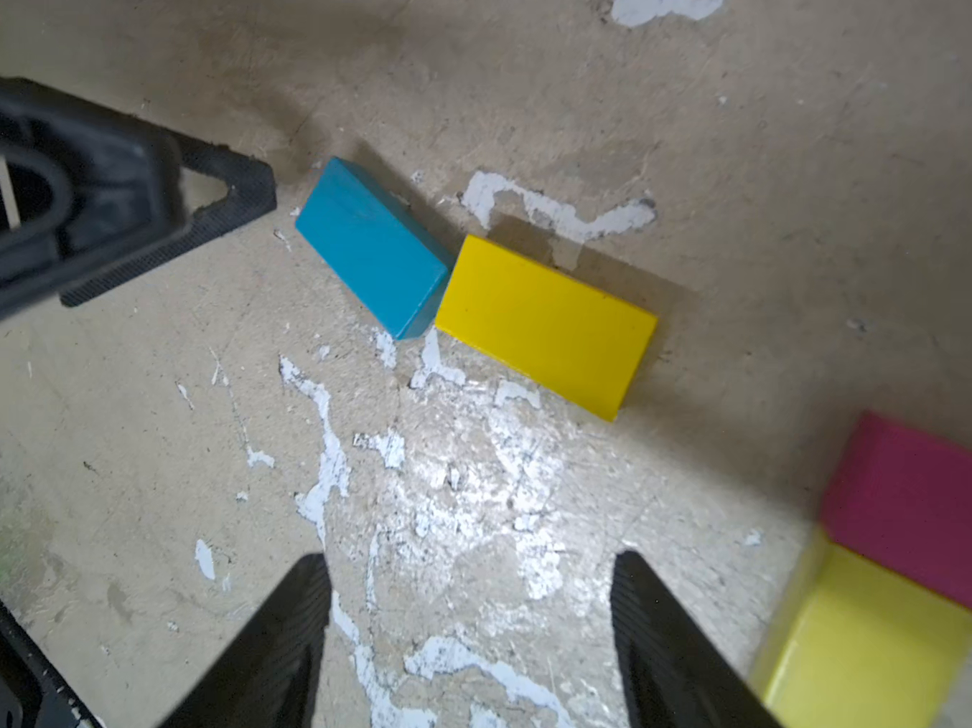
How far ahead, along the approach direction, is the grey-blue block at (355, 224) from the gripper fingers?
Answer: 0.098 m
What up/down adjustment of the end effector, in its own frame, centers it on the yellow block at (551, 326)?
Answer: 0.021 m up
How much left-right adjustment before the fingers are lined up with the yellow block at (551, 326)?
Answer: 0.024 m right
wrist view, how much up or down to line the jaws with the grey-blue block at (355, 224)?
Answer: 0.036 m up
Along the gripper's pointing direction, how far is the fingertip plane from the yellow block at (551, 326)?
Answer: 0.059 m
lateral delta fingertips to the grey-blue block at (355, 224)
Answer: 0.039 m left
